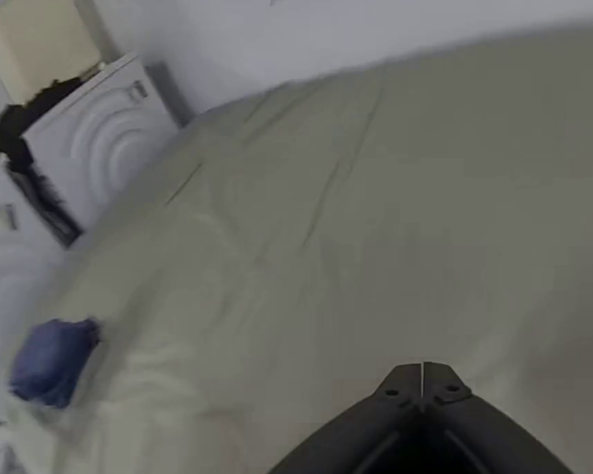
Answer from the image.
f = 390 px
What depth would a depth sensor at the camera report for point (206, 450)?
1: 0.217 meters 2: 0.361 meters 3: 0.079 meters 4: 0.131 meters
2
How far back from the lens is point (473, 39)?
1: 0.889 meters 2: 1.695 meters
1
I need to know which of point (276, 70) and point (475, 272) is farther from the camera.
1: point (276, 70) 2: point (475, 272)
1
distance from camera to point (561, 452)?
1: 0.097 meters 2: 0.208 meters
2
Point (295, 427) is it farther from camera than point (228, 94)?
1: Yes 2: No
2
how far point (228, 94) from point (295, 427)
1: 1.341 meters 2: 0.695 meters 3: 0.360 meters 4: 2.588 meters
1
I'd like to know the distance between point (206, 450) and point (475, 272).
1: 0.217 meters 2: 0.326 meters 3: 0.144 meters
2
